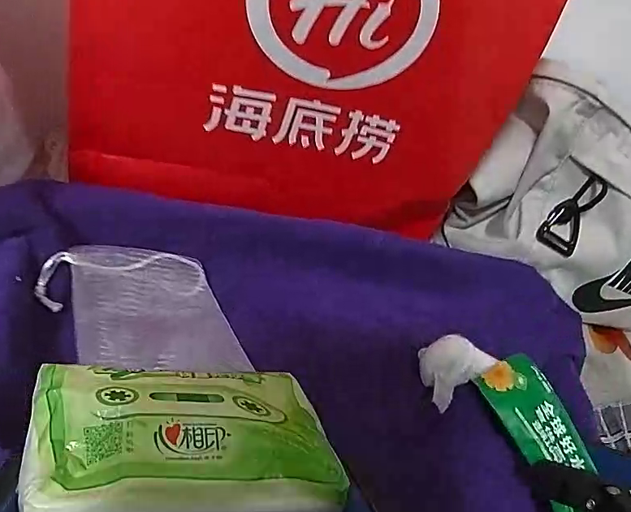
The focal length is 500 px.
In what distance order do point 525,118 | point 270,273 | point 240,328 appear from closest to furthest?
point 240,328, point 270,273, point 525,118

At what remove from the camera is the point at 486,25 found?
215 millimetres

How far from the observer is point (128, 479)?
86mm

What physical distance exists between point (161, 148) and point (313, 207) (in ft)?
0.29

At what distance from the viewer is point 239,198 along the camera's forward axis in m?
0.27

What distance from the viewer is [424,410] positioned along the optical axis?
0.26 meters

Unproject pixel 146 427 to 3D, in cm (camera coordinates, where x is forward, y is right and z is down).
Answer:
(9.9, -3.6, 3.7)

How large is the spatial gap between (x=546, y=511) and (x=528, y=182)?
207 mm

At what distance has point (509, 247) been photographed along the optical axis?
339mm

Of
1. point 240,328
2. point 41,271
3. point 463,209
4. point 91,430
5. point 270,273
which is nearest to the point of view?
point 91,430

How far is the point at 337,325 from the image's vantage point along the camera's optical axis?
27.5cm

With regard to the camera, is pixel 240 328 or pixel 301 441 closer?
pixel 301 441

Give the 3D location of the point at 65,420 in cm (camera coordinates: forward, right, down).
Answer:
(9.5, -5.4, 3.6)

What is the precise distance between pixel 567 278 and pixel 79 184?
335 mm

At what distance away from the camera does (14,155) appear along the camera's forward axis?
214mm

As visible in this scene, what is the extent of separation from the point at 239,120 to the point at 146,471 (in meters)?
0.18

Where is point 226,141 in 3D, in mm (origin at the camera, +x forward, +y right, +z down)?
(239, -41, -57)

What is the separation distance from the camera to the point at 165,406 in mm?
106

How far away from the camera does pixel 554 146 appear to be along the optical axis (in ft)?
1.00

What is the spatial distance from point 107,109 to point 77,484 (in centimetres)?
18.4

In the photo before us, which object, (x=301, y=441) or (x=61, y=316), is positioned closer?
(x=301, y=441)

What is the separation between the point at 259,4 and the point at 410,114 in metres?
0.09

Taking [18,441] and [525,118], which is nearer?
[18,441]
